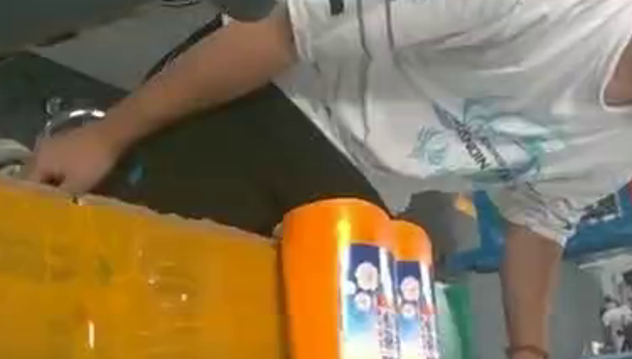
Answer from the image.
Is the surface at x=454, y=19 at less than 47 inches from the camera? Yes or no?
Yes.
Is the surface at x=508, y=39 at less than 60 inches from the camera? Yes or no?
Yes.
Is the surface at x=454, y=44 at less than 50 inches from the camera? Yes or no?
Yes.
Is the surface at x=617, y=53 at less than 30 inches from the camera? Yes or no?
Yes.
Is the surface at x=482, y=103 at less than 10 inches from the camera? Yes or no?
No.
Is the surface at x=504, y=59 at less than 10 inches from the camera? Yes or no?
No.
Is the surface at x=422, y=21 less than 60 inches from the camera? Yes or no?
Yes.
